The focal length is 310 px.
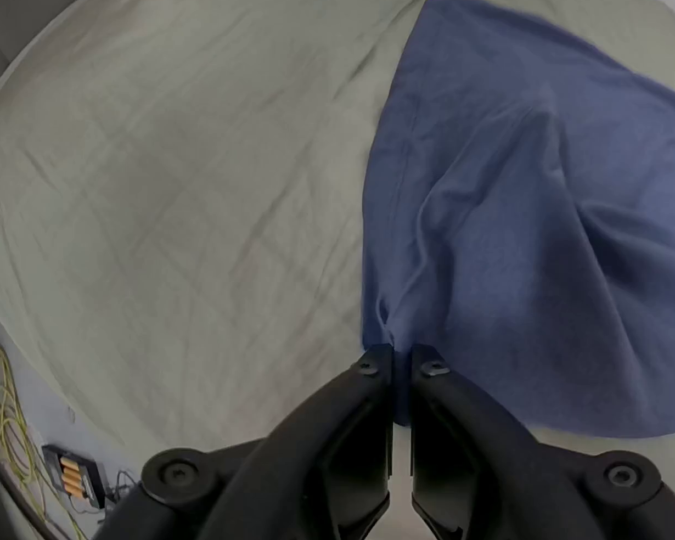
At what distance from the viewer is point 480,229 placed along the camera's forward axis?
5.23 inches

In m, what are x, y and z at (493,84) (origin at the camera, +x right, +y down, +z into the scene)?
(0.096, -0.116, 0.154)

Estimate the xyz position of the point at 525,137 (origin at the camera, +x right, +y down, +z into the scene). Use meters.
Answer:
(0.105, -0.073, 0.141)

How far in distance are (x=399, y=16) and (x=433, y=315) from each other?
21.8 cm

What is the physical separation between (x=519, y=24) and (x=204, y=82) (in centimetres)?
25.2

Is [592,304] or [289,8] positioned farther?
[289,8]

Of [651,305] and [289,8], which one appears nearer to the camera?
[651,305]

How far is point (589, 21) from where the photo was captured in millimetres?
193

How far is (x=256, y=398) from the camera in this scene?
0.380 ft

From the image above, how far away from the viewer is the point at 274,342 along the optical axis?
122mm

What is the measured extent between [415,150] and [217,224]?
102 millimetres

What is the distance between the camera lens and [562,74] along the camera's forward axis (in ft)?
0.52

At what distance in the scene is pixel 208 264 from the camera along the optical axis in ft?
0.43

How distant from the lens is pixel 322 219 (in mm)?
135

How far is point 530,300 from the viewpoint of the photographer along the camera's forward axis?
12.1 cm

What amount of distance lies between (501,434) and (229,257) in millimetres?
118

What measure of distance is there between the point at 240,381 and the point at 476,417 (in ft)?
0.29

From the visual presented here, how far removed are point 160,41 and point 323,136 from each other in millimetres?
181

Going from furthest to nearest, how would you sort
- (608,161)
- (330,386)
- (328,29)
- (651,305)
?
(328,29)
(608,161)
(651,305)
(330,386)

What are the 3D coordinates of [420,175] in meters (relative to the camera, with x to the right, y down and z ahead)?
(0.039, -0.045, 0.140)

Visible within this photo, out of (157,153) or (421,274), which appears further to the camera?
(157,153)

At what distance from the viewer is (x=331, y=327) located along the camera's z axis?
12.2 centimetres

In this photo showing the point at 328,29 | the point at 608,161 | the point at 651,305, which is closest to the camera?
the point at 651,305
